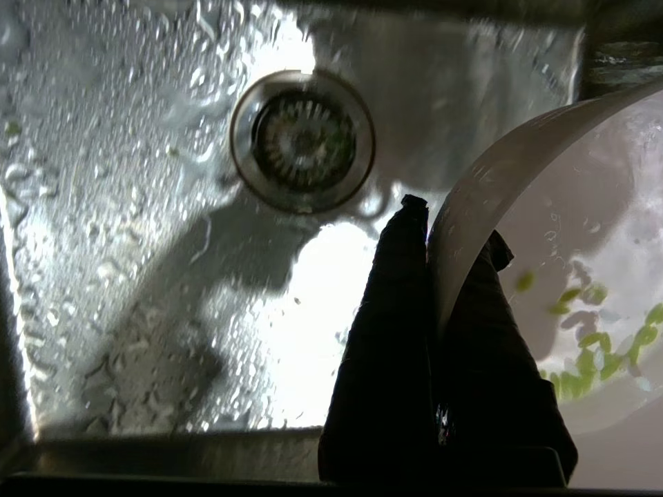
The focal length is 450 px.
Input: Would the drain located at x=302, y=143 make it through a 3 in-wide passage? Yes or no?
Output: no
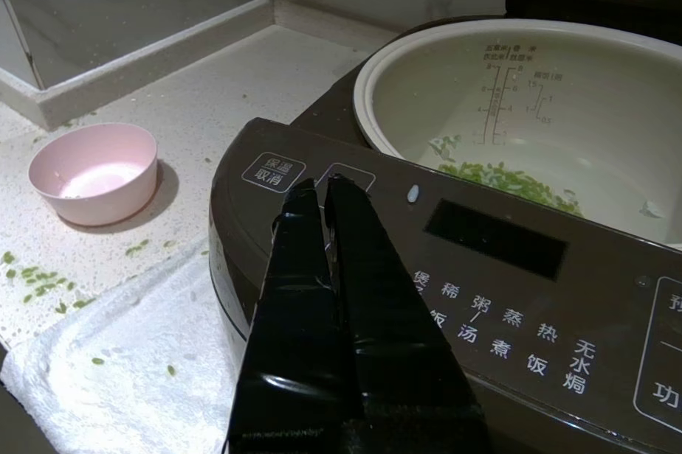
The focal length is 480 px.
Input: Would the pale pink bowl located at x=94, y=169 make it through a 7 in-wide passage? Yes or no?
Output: yes
